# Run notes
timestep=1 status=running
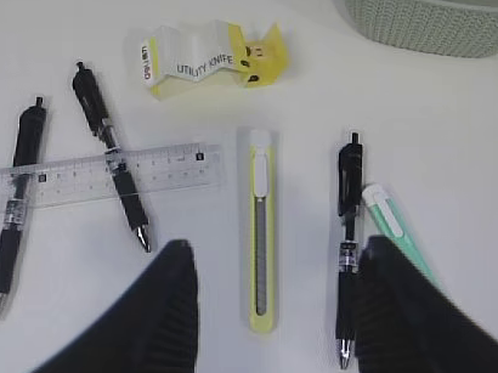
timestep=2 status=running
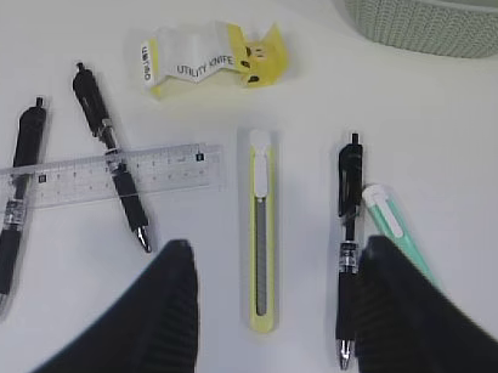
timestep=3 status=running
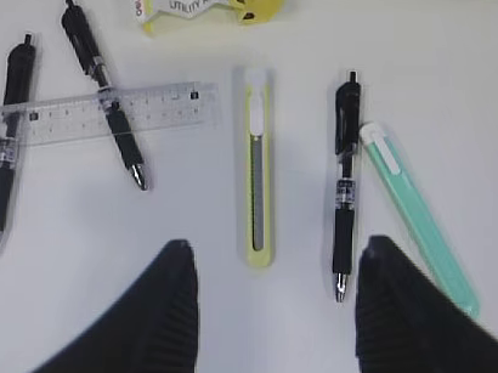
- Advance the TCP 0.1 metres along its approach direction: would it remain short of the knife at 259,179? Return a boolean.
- True
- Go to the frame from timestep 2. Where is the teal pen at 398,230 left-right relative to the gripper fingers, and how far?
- About 0.080 metres right.
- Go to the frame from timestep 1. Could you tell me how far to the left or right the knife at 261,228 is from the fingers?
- About 0.004 metres left, I think.
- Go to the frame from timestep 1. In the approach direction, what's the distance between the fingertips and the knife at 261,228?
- 0.213 metres forward.
